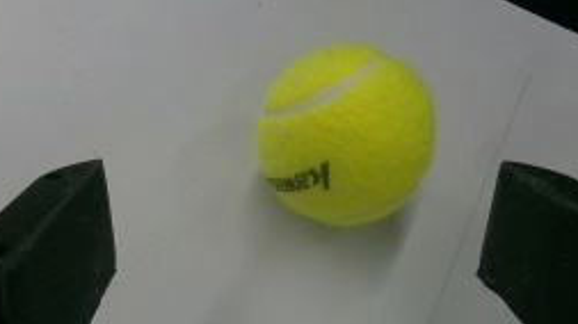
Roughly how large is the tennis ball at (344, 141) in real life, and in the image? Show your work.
True size ≈ 6.2 cm
Opposite edges: (344, 44), (344, 224)
Size in the image = 224 - 44 = 180 px
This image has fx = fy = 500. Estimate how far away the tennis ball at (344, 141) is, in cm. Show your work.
Depth = focal length * true size / size in the image = 500 * 6.2 / 180 = 17.2 cm
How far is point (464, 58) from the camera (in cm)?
28.2
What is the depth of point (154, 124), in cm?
22.0
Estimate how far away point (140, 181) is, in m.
0.20
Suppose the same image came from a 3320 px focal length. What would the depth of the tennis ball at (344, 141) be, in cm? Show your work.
Depth = focal length * true size / size in the image = 3320 * 6.2 / 180 = 114.4 cm
